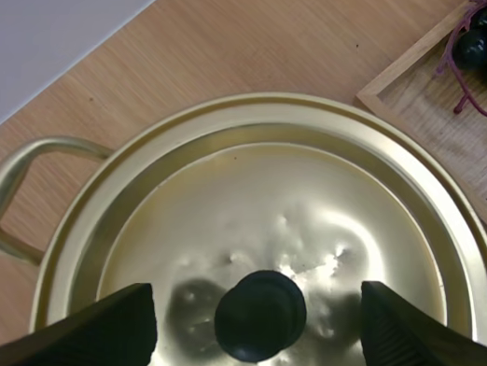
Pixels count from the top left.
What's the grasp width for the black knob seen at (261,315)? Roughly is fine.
0.02 m

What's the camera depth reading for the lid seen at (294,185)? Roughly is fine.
0.14 m

